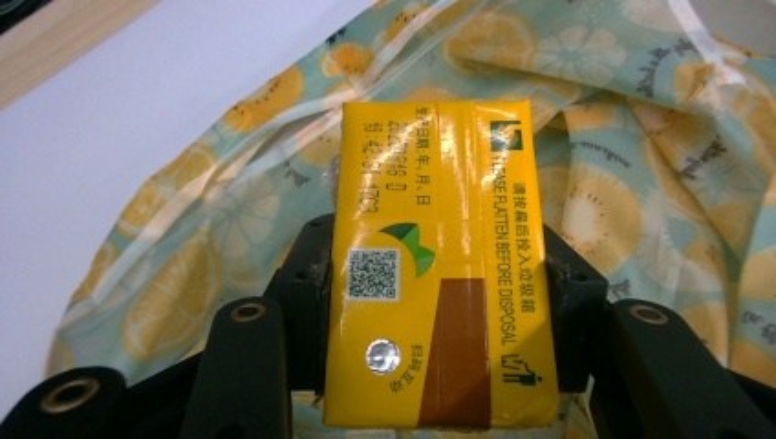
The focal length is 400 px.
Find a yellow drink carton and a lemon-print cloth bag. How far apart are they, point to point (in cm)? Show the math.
Yellow drink carton: pixel (441, 266), depth ≈ 7.9 cm
Lemon-print cloth bag: pixel (641, 183), depth ≈ 15.2 cm
Difference across the image ≈ 9.1 cm
Depth difference = 15.2 − 7.9 = 7.3 cm
Straight-line distance = √(difference across the image² + depth difference²) = √(9.1² + 7.3²) = 11.7 cm
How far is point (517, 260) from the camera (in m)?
0.080
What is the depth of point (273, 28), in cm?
24.2
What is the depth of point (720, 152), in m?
0.156
